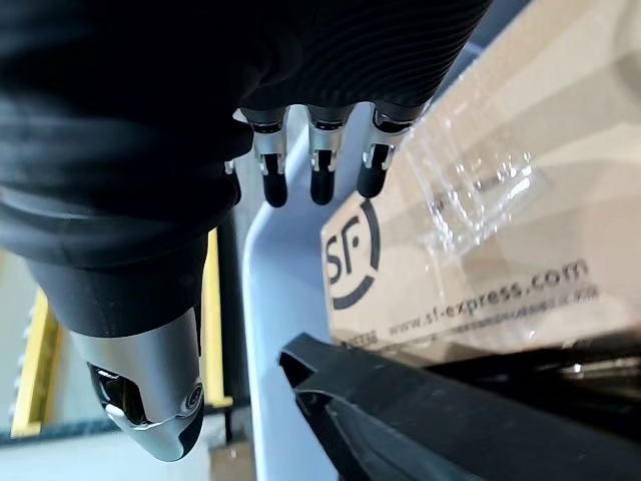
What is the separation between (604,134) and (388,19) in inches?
3.34

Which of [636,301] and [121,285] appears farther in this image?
[636,301]

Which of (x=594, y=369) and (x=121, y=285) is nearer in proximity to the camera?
(x=121, y=285)

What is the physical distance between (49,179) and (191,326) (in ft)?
0.147

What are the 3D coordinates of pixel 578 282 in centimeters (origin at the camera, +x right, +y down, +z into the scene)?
(8.7, 0.8, 10.1)

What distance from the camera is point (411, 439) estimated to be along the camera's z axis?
0.287 ft

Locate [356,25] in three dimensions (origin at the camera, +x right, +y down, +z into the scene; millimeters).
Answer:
(10, -45, 62)

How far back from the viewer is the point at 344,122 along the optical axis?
0.436ft

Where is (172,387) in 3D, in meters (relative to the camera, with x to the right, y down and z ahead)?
(-0.035, 0.034, 0.083)

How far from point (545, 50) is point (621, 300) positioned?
0.089 meters

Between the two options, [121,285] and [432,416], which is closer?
[121,285]

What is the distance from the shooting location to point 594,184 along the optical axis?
98mm

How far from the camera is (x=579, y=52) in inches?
4.04

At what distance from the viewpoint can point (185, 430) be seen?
9.6 centimetres

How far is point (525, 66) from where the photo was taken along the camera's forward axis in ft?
0.387

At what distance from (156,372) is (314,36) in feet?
0.272

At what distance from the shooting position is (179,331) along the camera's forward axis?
7.6 cm

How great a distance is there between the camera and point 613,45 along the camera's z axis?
94 millimetres

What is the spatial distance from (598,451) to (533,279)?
64mm

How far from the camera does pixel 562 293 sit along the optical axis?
10.4 centimetres
